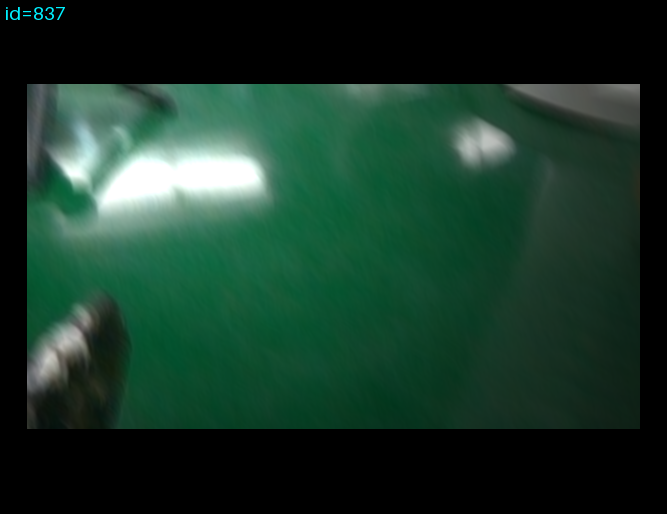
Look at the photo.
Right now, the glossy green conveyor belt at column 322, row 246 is 0.402 m from the gripper tips.
